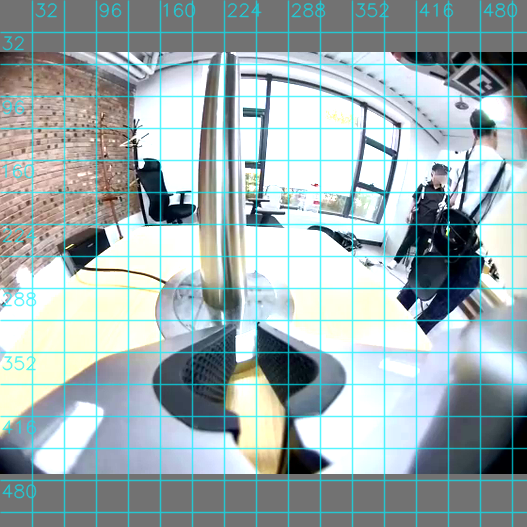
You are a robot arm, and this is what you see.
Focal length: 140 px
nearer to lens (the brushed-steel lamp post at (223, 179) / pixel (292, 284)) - The brushed-steel lamp post at (223, 179)
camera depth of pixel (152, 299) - 16 cm
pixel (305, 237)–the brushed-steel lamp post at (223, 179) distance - 36 cm
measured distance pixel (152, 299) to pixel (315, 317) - 22 cm
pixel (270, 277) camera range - 17 cm
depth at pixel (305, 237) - 41 cm
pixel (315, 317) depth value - 18 cm
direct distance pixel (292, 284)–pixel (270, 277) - 7 cm
